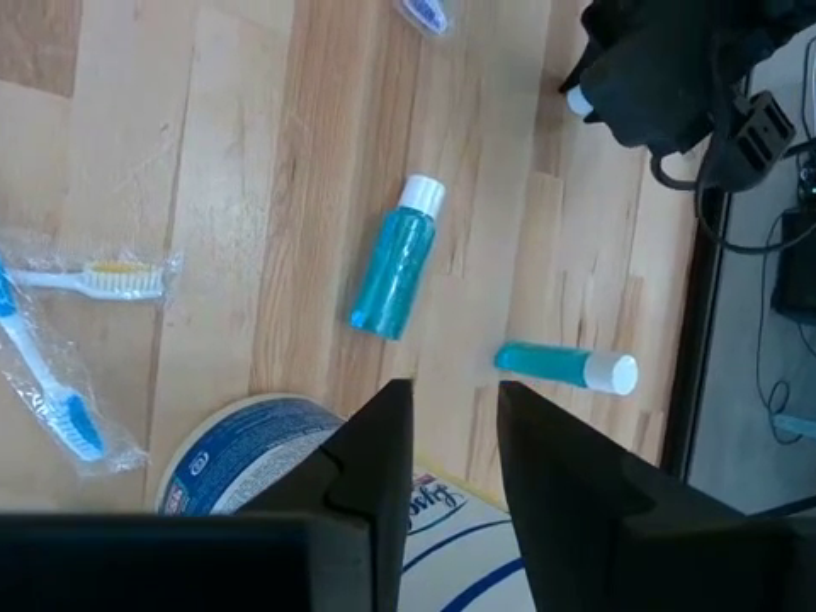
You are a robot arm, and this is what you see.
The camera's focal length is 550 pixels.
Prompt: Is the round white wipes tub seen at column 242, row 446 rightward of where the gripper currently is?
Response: no

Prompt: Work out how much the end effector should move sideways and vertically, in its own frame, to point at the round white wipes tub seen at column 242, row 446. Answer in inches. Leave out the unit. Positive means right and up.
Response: -3.0, -3.0

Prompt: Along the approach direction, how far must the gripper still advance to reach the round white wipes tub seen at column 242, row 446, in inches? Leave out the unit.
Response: 3.7

